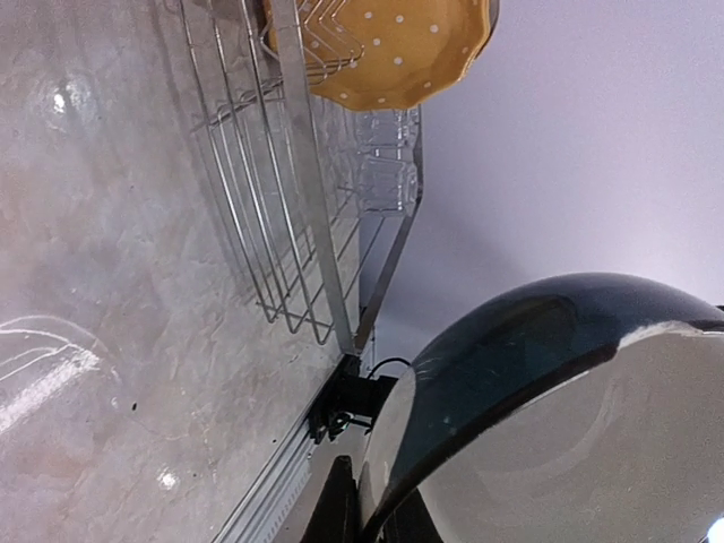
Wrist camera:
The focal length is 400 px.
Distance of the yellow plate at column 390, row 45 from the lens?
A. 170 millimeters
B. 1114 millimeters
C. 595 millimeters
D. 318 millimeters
D.
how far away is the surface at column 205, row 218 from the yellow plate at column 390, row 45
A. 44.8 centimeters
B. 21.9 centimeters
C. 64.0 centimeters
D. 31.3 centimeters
B.
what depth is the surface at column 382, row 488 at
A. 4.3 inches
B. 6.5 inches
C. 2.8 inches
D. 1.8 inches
C.
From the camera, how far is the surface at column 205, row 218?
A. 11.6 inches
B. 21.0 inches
A.
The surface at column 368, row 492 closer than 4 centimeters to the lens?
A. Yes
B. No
B.
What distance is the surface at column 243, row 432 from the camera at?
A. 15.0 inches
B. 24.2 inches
A.
